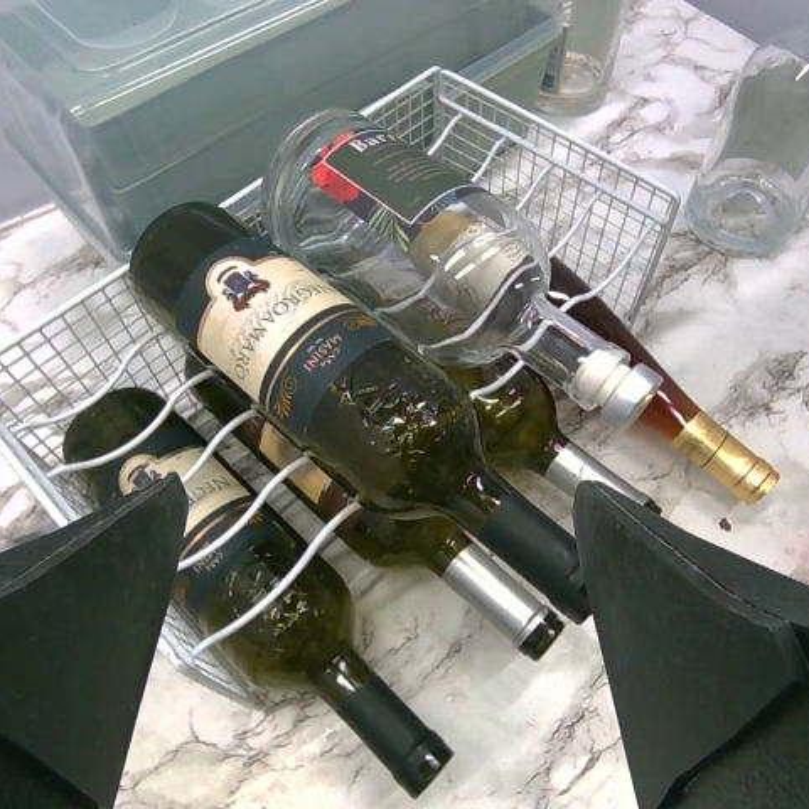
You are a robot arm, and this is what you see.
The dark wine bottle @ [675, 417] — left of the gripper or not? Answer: no
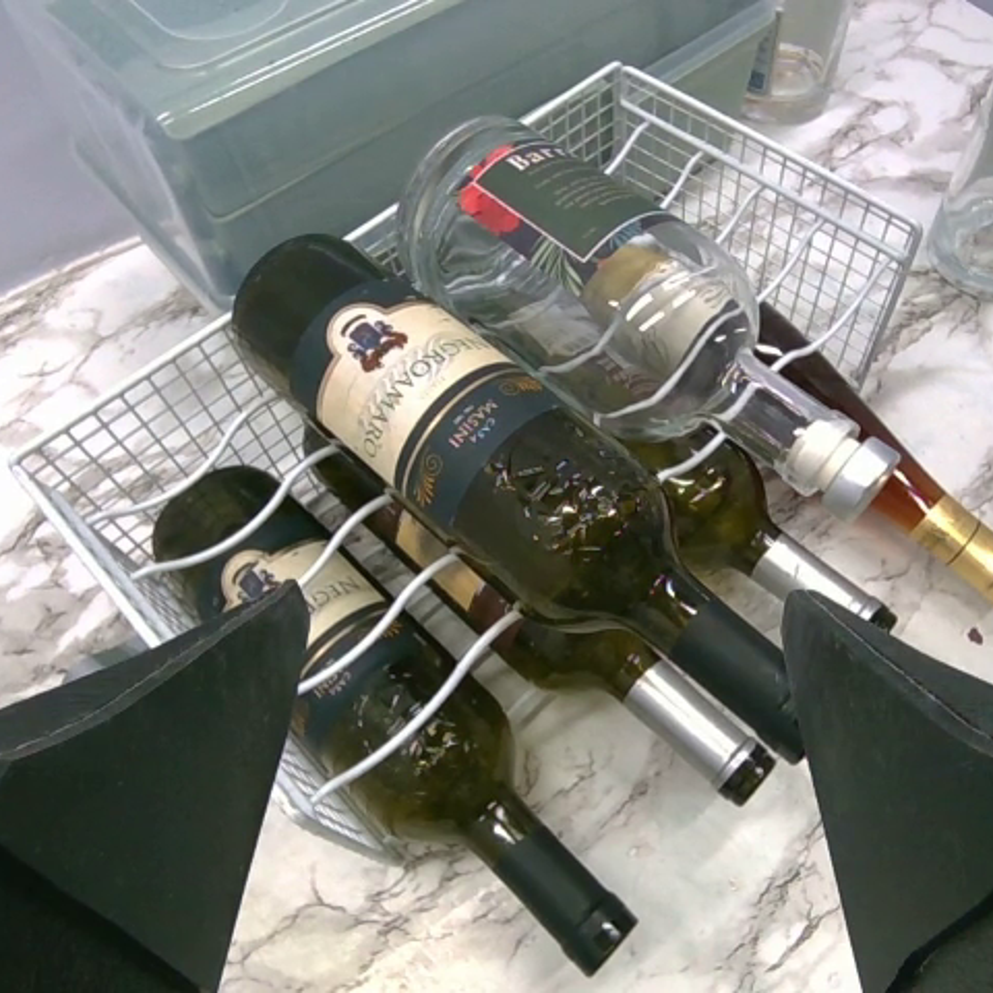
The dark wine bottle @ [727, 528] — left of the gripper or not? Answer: no
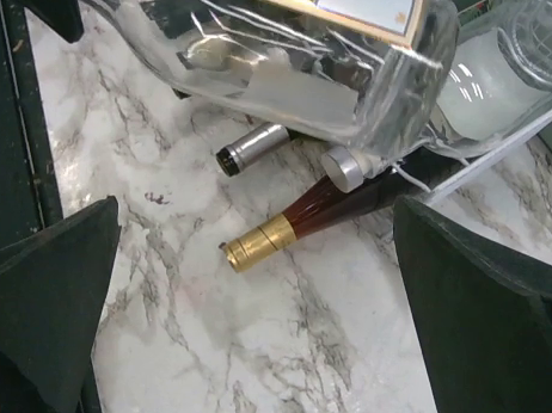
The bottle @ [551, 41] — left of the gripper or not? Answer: no
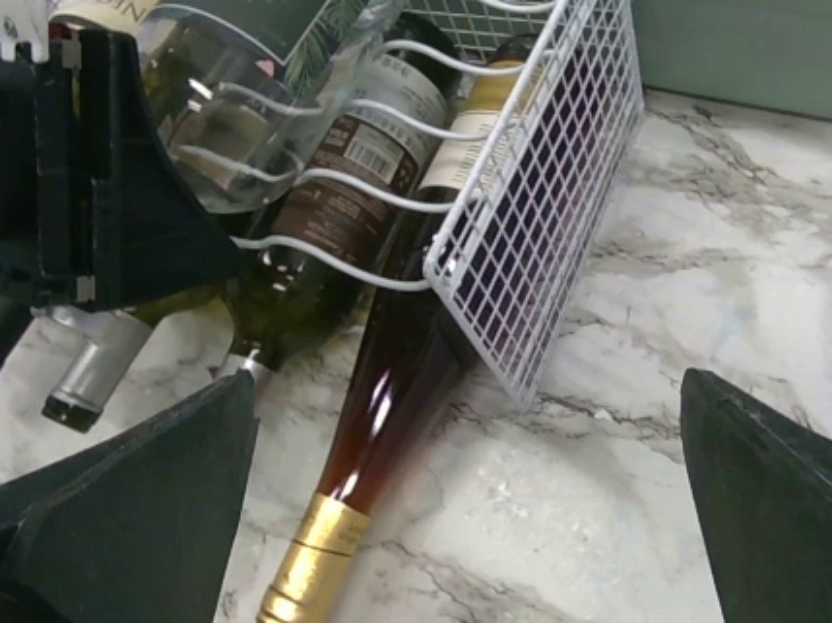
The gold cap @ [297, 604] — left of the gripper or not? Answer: yes
